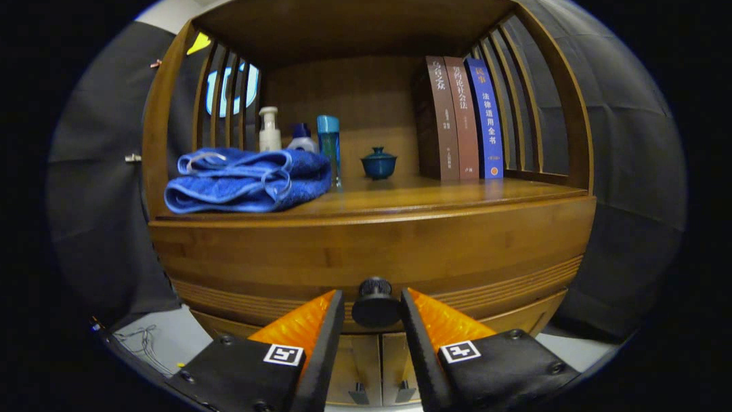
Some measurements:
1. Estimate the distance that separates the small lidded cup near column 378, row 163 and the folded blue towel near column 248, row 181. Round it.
25 centimetres
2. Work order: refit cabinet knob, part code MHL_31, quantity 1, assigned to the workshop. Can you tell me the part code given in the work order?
MHL_31
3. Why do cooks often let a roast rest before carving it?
Resting helps the meat hold on to its juices when it's cut.
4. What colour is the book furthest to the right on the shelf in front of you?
The book furthest to the right is blue.
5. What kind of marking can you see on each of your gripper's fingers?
Each finger has a square black-and-white marker on it.
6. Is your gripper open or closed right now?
It's open.
